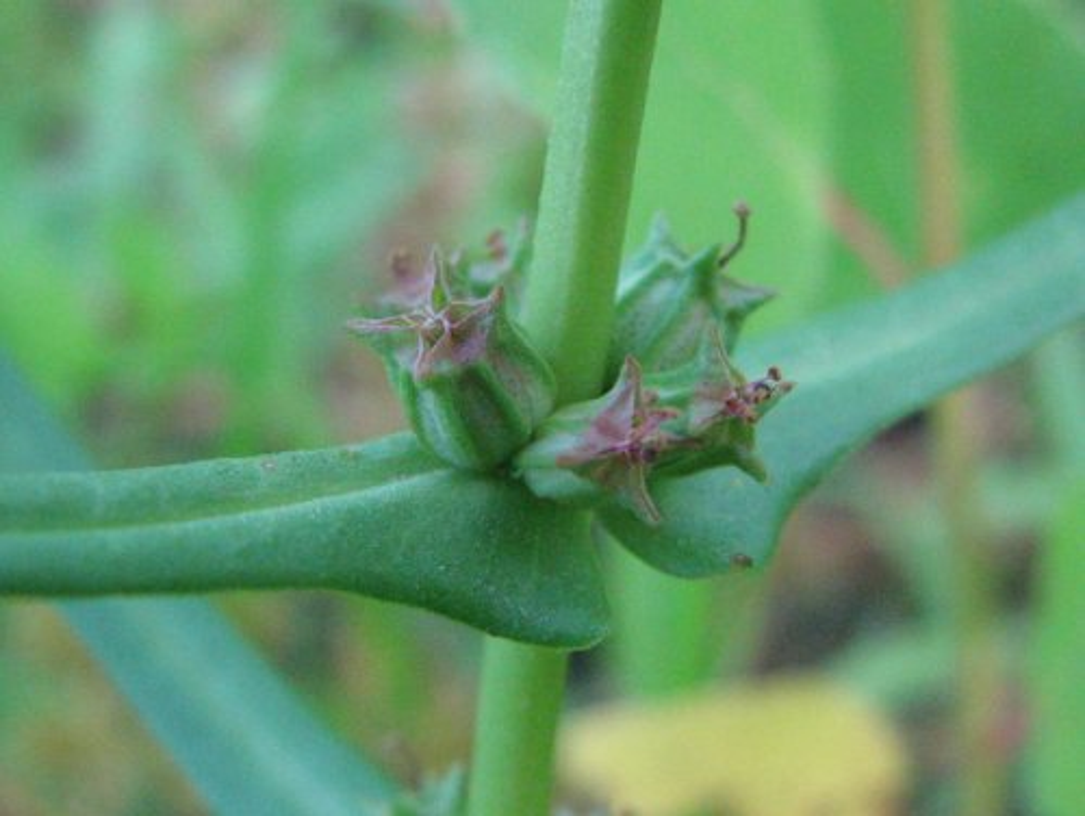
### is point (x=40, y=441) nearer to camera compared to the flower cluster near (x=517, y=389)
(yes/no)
No.

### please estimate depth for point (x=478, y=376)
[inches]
2.5

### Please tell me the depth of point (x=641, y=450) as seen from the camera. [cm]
6.3

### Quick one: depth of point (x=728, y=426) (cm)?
6.4

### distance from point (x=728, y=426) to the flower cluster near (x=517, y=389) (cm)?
0.6

